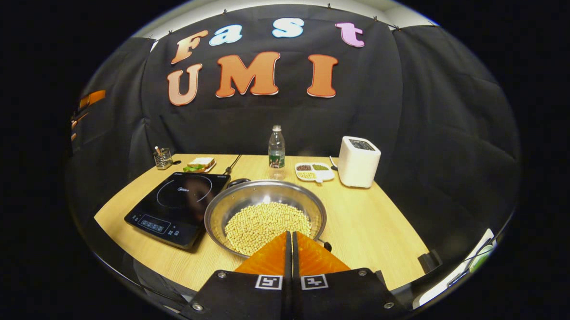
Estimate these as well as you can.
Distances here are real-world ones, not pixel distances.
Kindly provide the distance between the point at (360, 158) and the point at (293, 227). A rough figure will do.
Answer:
Best guess: 33 cm.
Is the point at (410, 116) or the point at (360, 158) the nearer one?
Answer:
The closer one is the point at (360, 158).
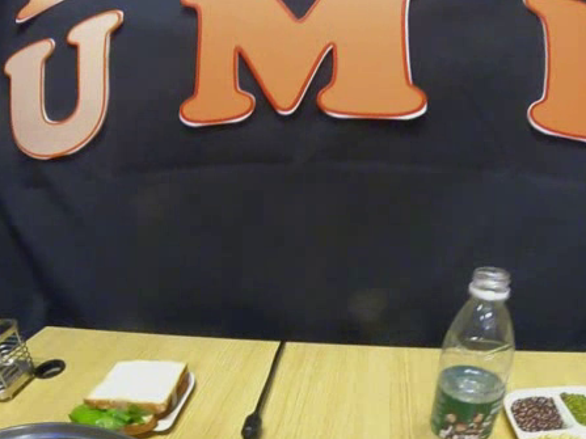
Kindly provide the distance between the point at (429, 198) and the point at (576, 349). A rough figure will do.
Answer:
Best guess: 40 cm.
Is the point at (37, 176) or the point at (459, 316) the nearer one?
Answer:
The closer one is the point at (459, 316).
